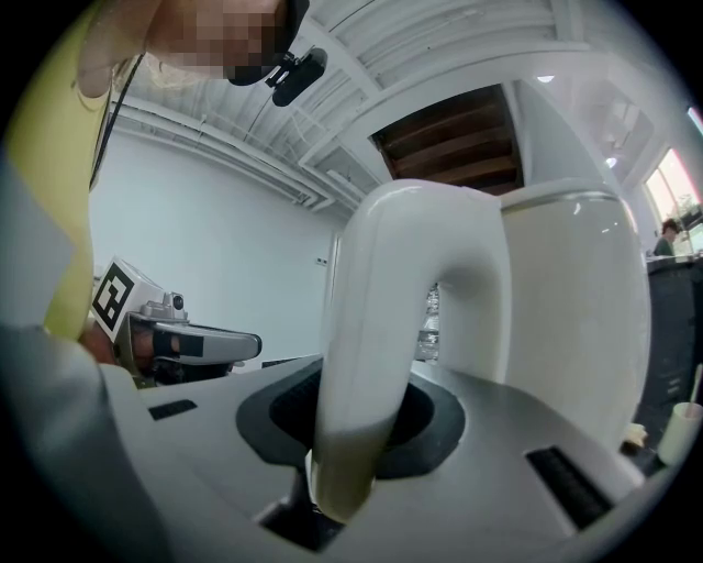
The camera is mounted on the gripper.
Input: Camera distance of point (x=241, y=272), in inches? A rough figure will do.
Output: roughly 67 in
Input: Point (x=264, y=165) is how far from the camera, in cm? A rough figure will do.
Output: roughly 162 cm
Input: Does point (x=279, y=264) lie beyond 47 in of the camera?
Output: yes
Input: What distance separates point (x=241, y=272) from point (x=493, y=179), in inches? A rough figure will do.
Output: roughly 113 in
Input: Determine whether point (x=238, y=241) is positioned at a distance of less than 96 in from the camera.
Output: yes
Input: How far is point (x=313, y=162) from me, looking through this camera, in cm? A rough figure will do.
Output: roughly 170 cm
